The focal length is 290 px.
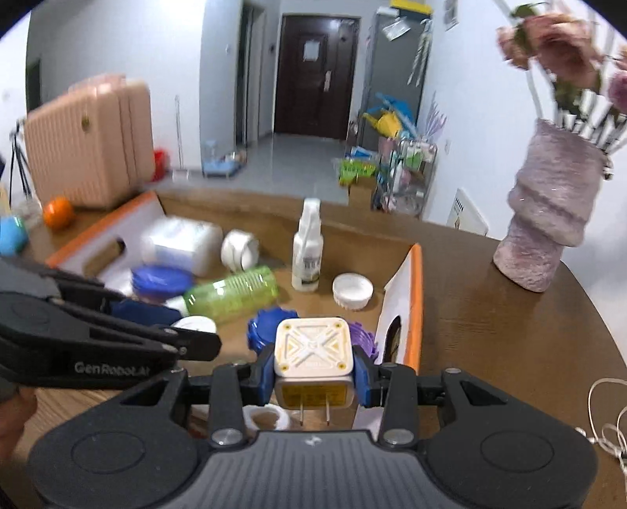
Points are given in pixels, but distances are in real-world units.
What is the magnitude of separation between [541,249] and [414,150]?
5.019ft

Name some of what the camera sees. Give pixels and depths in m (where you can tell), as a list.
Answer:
- brown wooden table [510, 333]: 0.281 m
- pale purple textured vase [549, 219]: 0.278 m
- orange fruit [58, 212]
- peach suitcase [90, 141]: 0.329 m
- cream square wall charger [312, 352]: 0.128 m

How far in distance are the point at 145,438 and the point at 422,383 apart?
0.267ft

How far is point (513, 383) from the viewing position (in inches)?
8.90

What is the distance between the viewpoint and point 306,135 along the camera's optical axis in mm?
4235

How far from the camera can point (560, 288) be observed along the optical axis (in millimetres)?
368

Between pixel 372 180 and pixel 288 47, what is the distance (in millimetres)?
3127

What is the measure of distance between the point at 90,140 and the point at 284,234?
384 mm

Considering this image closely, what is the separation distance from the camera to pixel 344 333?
0.135 meters

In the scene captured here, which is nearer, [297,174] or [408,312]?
[408,312]

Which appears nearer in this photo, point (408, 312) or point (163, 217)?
point (408, 312)

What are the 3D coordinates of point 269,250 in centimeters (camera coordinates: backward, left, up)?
(-32.3, 5.1, 3.5)

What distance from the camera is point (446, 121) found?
146.3 cm

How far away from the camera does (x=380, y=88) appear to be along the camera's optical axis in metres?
2.229

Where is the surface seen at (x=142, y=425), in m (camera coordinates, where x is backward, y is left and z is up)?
(-0.053, 0.040, -0.033)

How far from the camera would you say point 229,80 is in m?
2.522

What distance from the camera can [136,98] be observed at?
366 mm

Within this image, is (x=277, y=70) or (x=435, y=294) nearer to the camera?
(x=435, y=294)
